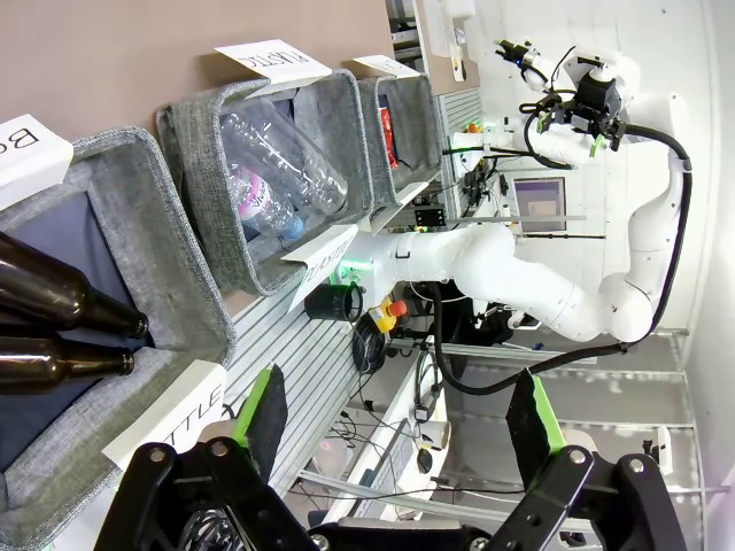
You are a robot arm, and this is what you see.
> I'm checking: the spot at (701, 129) further than 5m from the camera?
no
> I'm checking: the spot at (430, 122) further than 0.4m from the camera?
yes
> I'm checking: the spot at (563, 387) further than 2m from the camera?
yes
